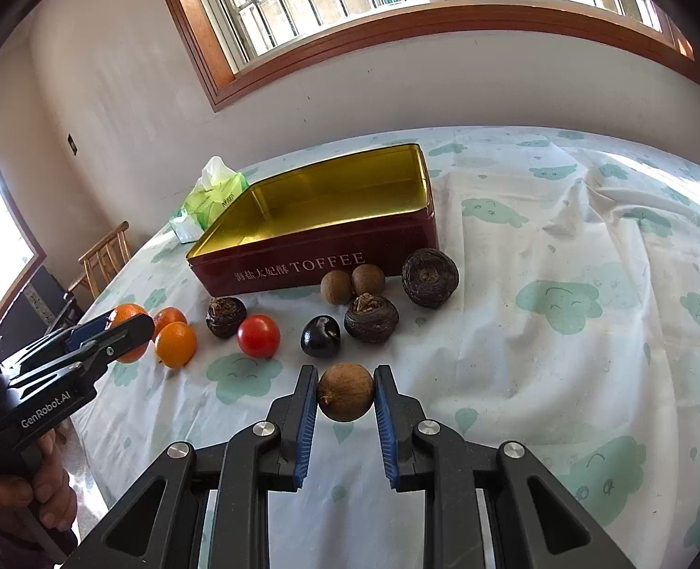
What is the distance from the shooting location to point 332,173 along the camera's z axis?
0.350m

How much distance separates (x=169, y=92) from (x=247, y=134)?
0.452 m

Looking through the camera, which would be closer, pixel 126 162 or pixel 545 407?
pixel 545 407

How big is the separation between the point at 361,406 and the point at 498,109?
0.690 m

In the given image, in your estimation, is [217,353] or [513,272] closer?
[513,272]

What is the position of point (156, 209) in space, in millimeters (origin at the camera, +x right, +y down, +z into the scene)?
(-1157, -473, 1391)

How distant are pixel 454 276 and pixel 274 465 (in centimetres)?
15.0

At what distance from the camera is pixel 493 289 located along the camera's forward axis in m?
0.172

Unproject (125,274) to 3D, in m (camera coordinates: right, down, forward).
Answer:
(-0.473, -0.028, 0.468)

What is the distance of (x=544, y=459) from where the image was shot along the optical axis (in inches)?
3.60

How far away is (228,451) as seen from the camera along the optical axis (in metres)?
0.063

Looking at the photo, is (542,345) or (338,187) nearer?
(542,345)

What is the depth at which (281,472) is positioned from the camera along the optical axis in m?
0.062

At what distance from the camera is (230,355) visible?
0.205 meters

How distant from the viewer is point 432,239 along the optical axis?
198mm

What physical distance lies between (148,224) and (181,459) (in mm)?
2065

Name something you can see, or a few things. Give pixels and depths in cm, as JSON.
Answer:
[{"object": "red tomato", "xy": [259, 336], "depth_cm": 18.2}, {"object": "black fruit", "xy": [320, 336], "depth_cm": 16.9}, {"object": "small brown longan", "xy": [346, 392], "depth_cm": 10.4}, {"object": "tin", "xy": [319, 264], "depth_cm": 22.4}]

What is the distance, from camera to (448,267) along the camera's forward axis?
175 millimetres
